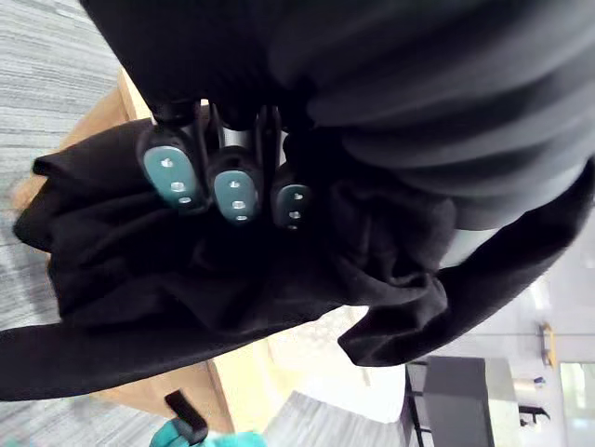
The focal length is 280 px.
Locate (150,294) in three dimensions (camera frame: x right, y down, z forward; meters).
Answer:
(-0.056, 0.022, 0.101)

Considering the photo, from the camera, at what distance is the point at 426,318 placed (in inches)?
3.36

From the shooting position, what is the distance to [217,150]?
0.087 m

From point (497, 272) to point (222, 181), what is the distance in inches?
3.51

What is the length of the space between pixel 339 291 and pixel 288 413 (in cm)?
108.2

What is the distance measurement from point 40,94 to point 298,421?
1158mm

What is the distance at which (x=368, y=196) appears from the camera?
0.072 m

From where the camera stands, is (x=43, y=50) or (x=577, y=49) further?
(x=43, y=50)

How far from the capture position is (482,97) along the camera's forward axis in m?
0.047

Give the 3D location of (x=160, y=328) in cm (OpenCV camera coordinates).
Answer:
(-5.4, 3.6, 10.5)

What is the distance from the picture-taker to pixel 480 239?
7.5cm

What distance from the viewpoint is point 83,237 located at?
0.333 ft

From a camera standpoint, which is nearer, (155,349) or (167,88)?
(167,88)

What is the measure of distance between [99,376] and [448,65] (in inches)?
5.48

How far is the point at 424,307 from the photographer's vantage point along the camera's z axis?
84 mm

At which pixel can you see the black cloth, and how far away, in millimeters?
(187,270), 100 millimeters

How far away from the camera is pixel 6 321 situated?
44.0 centimetres
